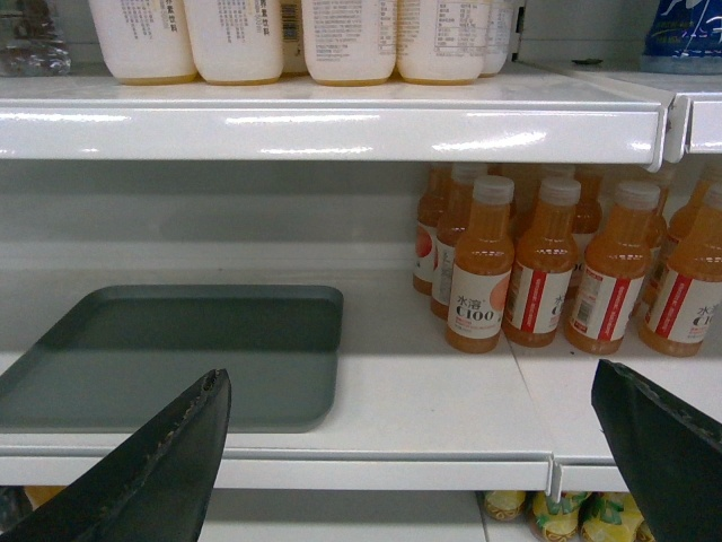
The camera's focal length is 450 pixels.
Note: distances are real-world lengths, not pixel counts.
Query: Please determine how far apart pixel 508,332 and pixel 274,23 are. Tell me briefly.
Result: I'd say 40.4 cm.
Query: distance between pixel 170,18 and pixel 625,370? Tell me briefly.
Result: About 34.4 cm, straight-line.
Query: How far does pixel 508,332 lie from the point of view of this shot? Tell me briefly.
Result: About 54.0 cm.
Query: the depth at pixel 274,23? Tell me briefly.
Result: It's about 30.5 cm away.
